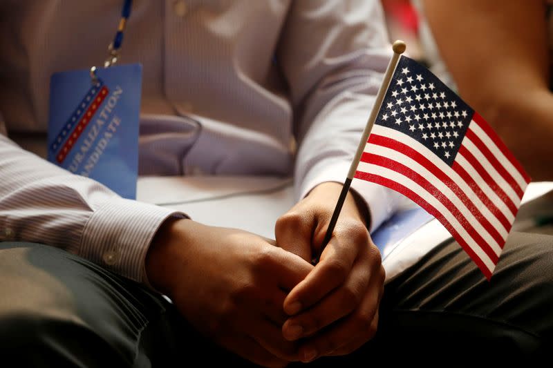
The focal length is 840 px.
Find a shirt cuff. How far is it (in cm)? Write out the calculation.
Position in the image: (123, 236)
Edges: (92, 261), (157, 206)
Size in the image = √((157 − 92)² + (261 − 206)²) = 85 px
Actual size ≈ 7.0 cm
Distance = focal length × actual size / size in the image = 840 × 7.0 / 85 = 69.2 cm
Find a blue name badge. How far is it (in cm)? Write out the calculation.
Position in the image: (97, 125)
Edges: (88, 70), (106, 186)
Size in the image = √((106 − 88)² + (186 − 70)²) = 117 px
Actual size ≈ 11.1 cm
Distance = focal length × actual size / size in the image = 840 × 11.1 / 117 = 79.7 cm
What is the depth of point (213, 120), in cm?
88.2
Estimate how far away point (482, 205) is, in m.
0.686
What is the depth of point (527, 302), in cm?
67.8
